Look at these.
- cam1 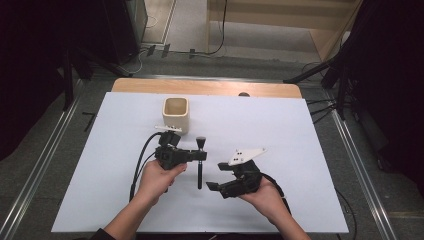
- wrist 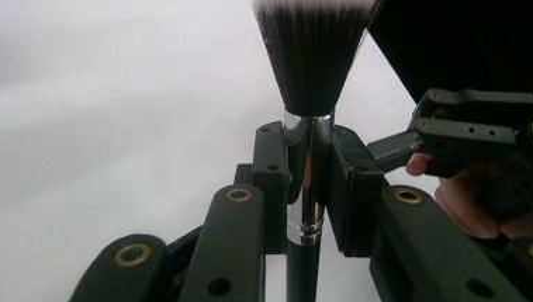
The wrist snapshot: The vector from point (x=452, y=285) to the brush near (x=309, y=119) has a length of 0.05 m.
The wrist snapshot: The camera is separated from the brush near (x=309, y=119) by 0.08 m.
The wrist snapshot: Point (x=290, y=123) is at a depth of 0.09 m.
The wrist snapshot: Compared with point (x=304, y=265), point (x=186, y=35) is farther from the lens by 0.13 m.
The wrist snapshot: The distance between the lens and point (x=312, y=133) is 0.09 m.
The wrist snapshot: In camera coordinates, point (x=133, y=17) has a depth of 0.20 m.
